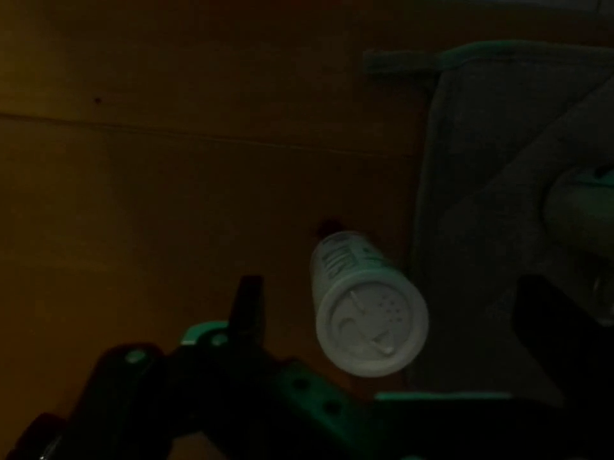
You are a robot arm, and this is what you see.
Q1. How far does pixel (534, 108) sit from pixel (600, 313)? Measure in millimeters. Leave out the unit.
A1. 117

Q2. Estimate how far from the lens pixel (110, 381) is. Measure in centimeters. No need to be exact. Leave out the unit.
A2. 10

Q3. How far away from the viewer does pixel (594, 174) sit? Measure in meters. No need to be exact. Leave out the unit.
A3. 0.21

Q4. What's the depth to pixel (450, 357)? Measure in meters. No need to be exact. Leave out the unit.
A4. 0.26

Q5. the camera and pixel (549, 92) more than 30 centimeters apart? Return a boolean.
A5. false

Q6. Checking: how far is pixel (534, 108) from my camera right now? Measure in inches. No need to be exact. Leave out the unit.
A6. 9

